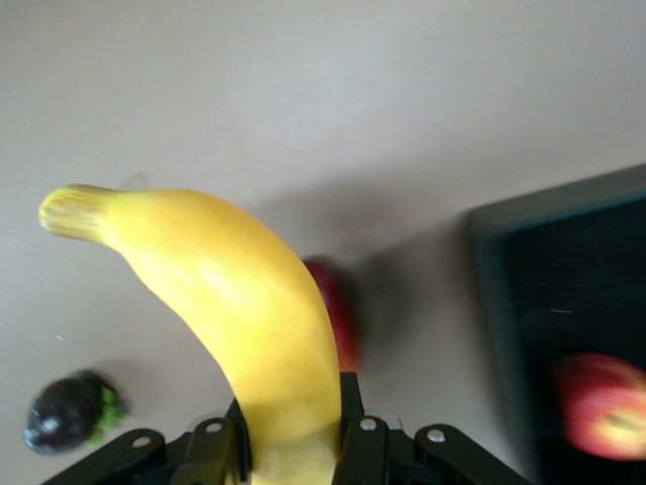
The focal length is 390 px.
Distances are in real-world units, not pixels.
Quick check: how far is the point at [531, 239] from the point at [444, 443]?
24.5 cm

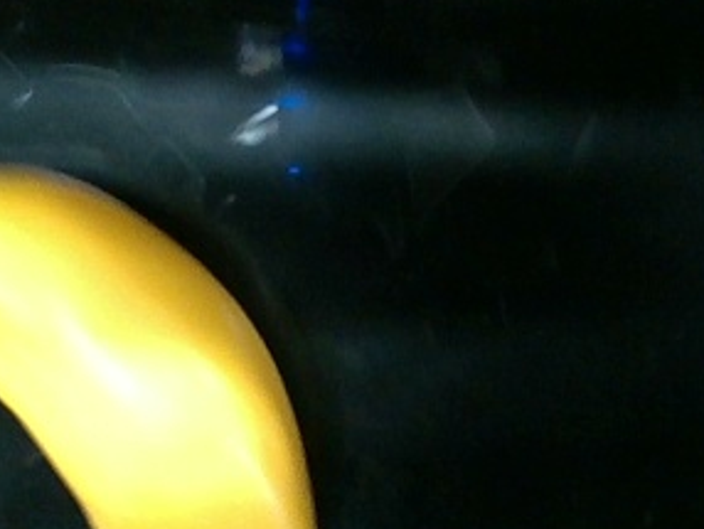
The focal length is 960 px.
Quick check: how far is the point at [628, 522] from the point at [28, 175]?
13.1 cm

